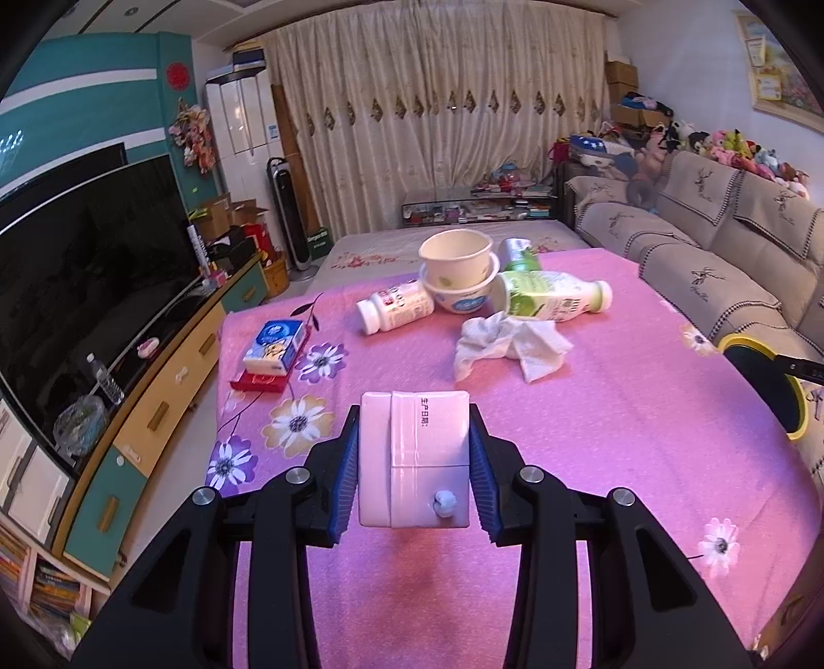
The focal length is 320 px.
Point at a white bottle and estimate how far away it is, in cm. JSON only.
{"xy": [393, 307], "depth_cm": 35.4}
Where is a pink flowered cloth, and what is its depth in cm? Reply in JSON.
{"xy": [645, 409], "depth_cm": 23.0}
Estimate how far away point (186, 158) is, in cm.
153.5
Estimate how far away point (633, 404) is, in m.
0.238
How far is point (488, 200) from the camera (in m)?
2.417
